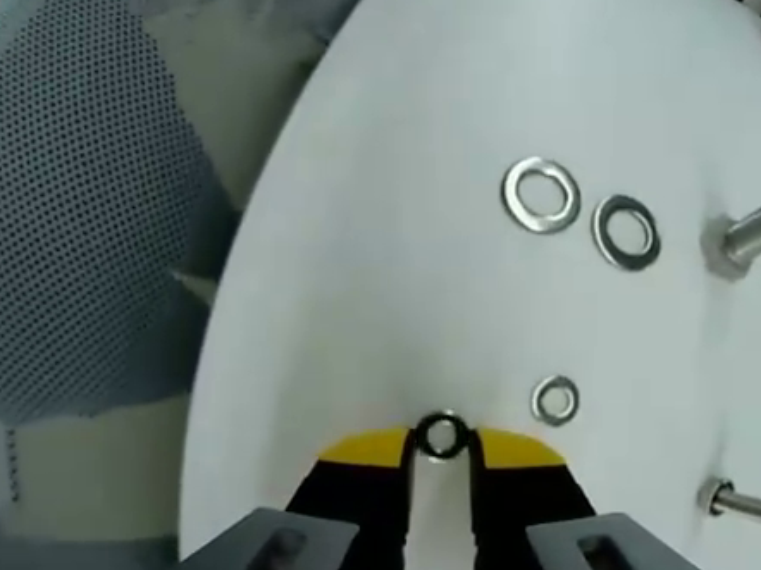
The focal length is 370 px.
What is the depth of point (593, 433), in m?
0.117
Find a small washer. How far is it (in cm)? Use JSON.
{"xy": [543, 224], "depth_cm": 14.0}
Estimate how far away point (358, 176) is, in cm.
14.7
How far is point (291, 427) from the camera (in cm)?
11.9
